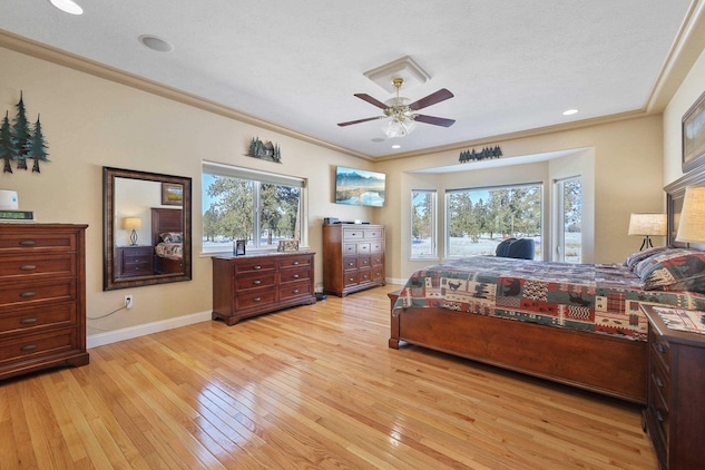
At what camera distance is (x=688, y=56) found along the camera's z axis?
2594mm

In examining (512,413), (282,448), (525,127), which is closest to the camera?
(282,448)

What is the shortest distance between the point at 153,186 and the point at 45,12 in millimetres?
1599

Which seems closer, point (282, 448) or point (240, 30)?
point (282, 448)

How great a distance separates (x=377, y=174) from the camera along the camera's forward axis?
6.25m

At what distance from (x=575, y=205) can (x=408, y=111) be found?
371cm

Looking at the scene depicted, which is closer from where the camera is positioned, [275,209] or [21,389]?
[21,389]

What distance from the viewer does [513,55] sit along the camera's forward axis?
2677mm

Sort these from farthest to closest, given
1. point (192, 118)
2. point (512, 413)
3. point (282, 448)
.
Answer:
point (192, 118) > point (512, 413) > point (282, 448)

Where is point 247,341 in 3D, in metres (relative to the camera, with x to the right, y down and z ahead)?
(-1.07, 1.09, 3.17)

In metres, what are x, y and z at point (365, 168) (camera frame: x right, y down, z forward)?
(0.28, -1.40, 6.51)

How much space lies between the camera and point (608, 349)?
2.06 metres

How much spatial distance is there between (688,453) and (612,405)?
87 centimetres

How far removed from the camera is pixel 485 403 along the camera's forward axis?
6.78 feet

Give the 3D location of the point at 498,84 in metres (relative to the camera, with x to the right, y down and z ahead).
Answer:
(1.52, -1.57, 3.21)

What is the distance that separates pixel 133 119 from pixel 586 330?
447 centimetres

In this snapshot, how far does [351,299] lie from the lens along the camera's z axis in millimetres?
5068

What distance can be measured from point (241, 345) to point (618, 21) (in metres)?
4.11

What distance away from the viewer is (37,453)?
1.60 meters

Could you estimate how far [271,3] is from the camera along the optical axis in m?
2.09

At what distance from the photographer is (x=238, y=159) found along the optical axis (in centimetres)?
421

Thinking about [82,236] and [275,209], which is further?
[275,209]

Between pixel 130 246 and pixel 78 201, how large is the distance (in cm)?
62
